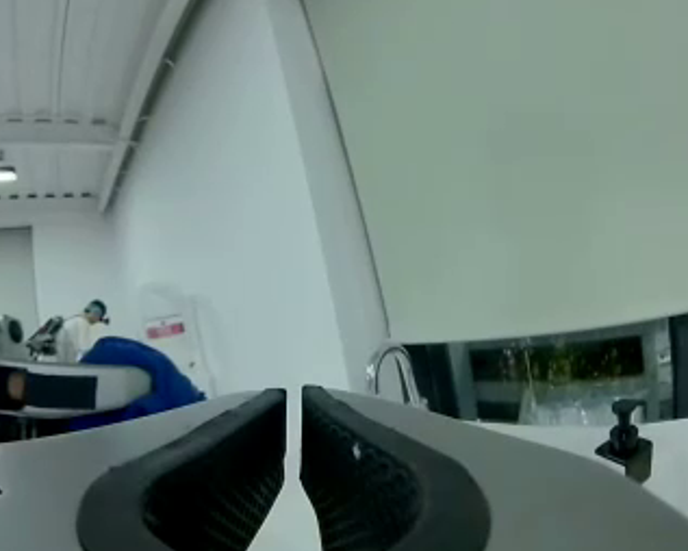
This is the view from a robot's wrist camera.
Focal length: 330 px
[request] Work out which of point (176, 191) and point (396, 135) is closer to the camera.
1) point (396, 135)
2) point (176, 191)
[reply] 1) point (396, 135)
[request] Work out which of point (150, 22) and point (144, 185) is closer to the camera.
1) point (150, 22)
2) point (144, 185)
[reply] 1) point (150, 22)
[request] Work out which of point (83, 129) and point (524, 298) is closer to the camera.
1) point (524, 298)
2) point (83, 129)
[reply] 1) point (524, 298)
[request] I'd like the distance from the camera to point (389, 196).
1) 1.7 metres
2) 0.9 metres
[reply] 2) 0.9 metres
